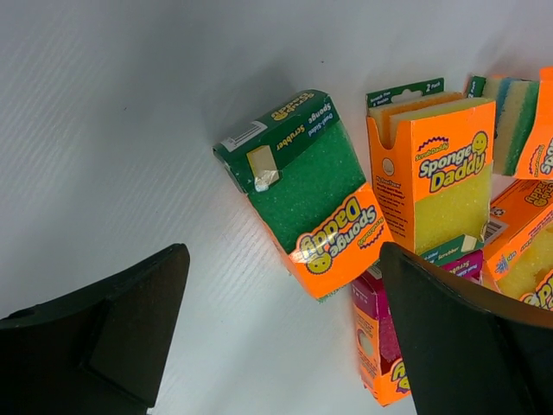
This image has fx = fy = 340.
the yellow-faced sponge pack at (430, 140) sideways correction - 9.5 cm to the right
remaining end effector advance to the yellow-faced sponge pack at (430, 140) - 9.3 cm
